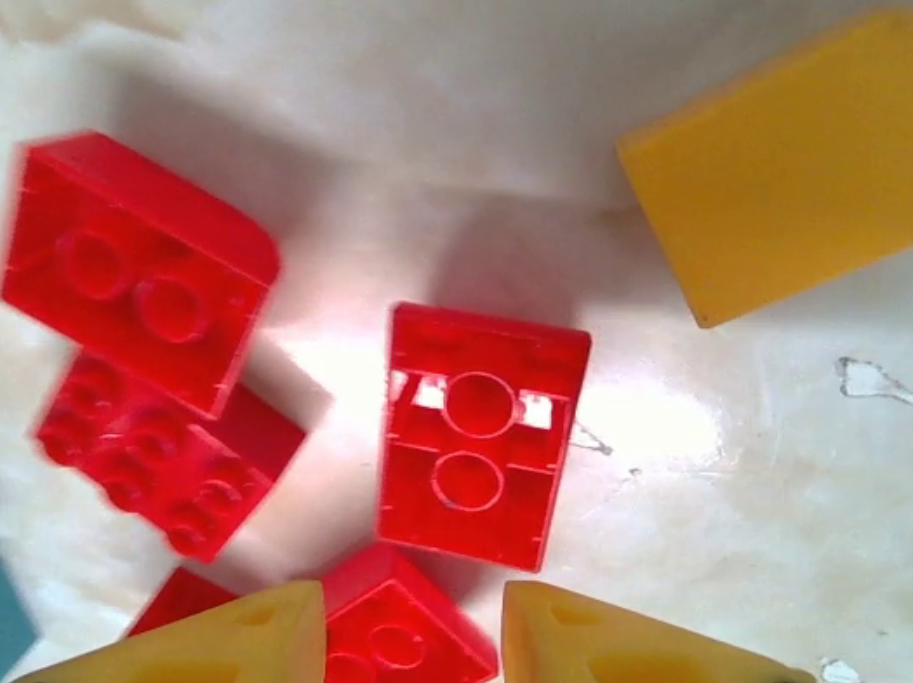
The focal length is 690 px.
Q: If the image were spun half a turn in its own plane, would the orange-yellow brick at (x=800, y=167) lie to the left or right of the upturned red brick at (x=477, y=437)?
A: left
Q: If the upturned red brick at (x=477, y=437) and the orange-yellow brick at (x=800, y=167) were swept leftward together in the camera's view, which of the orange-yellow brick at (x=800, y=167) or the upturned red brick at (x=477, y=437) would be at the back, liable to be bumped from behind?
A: the orange-yellow brick
